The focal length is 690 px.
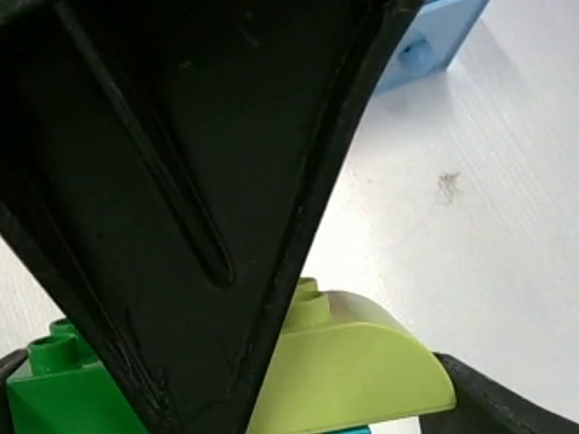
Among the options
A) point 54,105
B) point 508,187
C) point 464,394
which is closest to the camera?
point 54,105

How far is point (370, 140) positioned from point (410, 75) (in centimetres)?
4.7

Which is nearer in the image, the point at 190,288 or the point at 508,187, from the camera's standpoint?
the point at 190,288

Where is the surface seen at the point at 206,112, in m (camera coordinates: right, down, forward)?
(-0.011, -0.014, 0.094)

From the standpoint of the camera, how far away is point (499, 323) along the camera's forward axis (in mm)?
389

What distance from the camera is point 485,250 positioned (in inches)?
15.97

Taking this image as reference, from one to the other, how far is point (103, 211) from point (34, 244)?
11 mm

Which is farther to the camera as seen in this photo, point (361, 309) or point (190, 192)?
point (361, 309)

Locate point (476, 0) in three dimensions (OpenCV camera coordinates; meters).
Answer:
(0.100, -0.115, 0.388)

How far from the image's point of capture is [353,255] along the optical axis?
1.287 ft

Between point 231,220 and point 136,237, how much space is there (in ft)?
0.045

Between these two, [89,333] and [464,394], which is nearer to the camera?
[89,333]

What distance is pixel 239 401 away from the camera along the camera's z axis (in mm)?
106

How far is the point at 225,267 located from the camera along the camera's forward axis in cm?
9.9

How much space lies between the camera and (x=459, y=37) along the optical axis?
41.8cm

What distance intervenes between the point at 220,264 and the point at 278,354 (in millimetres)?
27

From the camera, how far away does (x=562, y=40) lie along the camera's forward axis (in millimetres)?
472

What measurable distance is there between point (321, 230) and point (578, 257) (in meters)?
0.150

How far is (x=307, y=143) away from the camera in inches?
3.83

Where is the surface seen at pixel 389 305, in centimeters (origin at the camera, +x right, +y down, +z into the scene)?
(5.5, 5.0, 38.4)

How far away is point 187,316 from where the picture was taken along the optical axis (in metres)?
0.100

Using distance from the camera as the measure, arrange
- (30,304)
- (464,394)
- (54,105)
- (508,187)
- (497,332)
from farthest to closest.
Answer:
(508,187), (497,332), (30,304), (464,394), (54,105)

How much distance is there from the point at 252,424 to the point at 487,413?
0.039 metres
